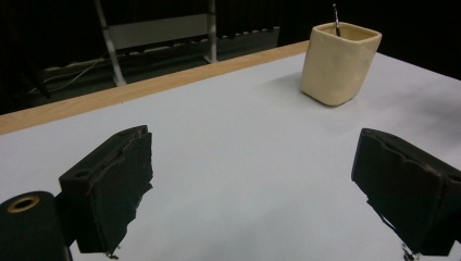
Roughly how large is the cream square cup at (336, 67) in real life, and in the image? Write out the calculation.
Real size ≈ 14.0 cm
Edges: (326, 104), (349, 24)
Size in the image = √((349 − 326)² + (104 − 24)²) = 83 px
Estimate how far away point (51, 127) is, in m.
0.332
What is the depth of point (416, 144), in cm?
32.9
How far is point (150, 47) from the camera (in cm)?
211.1
